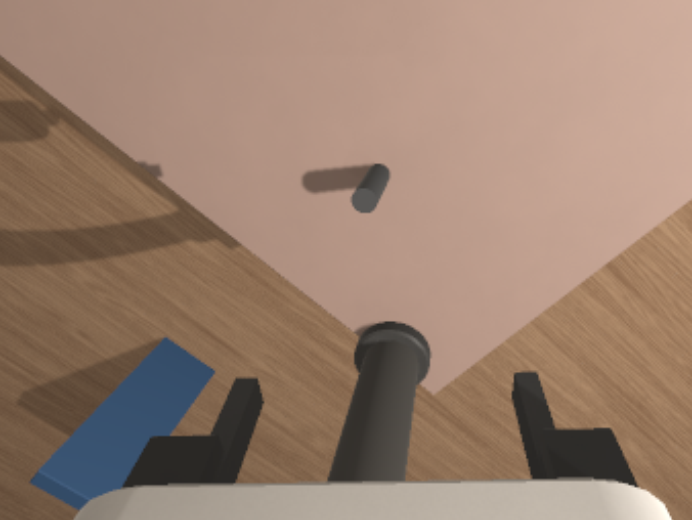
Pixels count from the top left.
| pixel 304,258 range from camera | 54.1 centimetres. |
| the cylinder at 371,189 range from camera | 40.7 centimetres. |
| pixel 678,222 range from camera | 130.5 centimetres. |
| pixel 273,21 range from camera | 44.3 centimetres. |
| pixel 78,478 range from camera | 142.9 centimetres. |
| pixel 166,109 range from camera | 50.2 centimetres. |
